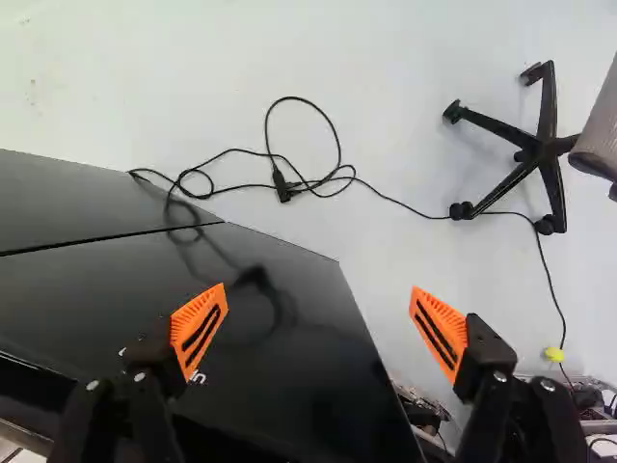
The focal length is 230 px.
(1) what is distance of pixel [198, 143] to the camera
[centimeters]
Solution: Roughly 87.7 centimetres.
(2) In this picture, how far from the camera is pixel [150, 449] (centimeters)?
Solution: Around 7.7 centimetres.
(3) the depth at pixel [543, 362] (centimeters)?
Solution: Roughly 102.0 centimetres.
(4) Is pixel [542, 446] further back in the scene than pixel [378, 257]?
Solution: no
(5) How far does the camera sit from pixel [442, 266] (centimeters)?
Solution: The depth is 96.1 centimetres.
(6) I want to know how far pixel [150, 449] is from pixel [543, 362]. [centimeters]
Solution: It's about 151.8 centimetres.
